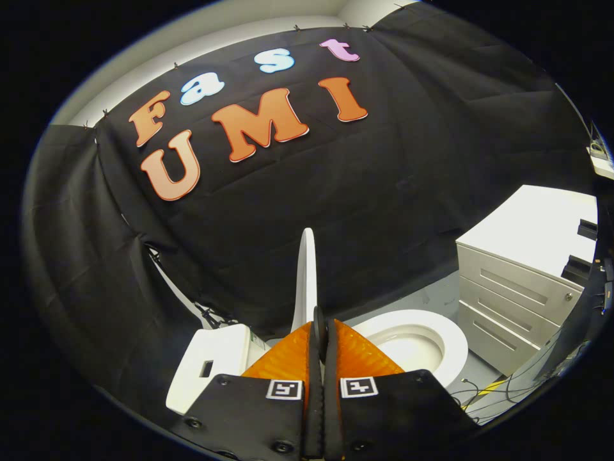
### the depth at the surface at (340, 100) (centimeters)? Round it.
88 cm

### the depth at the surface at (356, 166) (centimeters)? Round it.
98 cm

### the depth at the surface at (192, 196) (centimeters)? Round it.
96 cm

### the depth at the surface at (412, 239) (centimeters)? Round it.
114 cm

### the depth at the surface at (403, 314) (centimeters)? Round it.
53 cm

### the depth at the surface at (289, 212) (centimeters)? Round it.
103 cm

